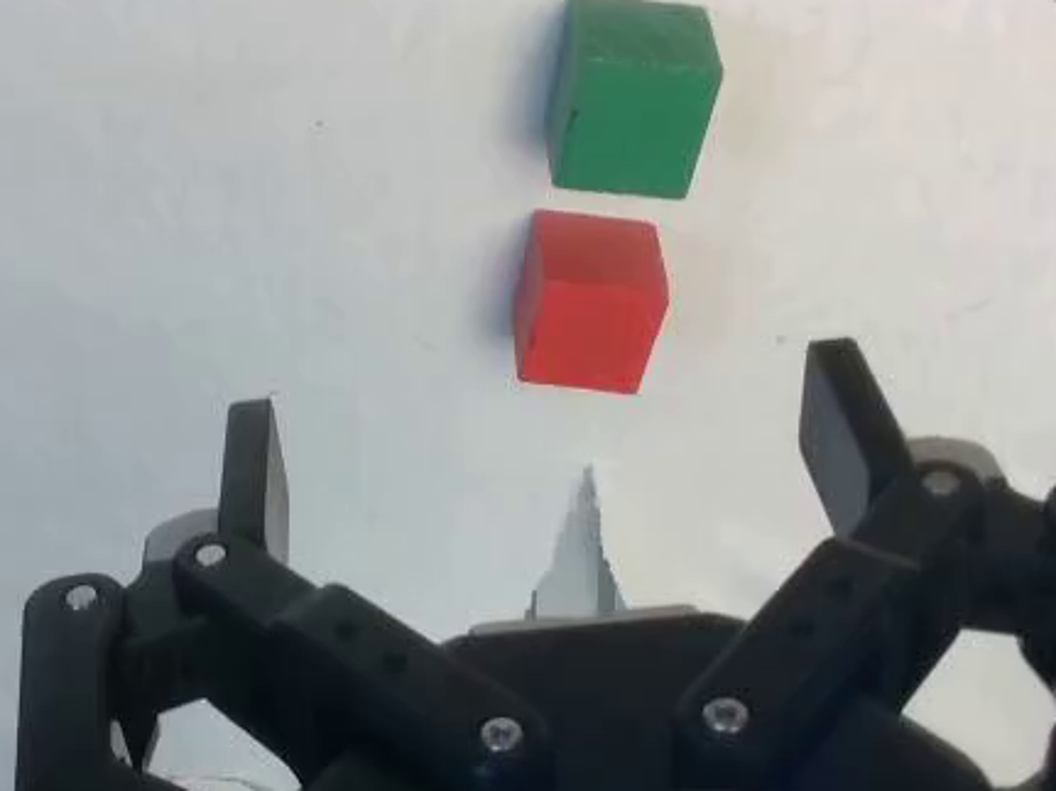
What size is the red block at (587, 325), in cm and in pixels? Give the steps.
Physical size: about 6.6 cm
Edge pixels: (580, 387), (600, 217)
Apparent size = sqrt((600 - 580)^2 + (387 - 217)^2) = 171 px
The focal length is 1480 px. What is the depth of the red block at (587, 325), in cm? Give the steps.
Depth = focal length * physical size / apparent size = 1480 * 6.6 / 171 = 57.1 cm
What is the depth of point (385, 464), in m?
0.694
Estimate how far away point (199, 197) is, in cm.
59.5
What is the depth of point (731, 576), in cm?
74.0
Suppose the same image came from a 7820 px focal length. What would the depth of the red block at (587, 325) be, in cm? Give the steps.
Depth = focal length * physical size / apparent size = 7820 * 6.6 / 171 = 301.8 cm
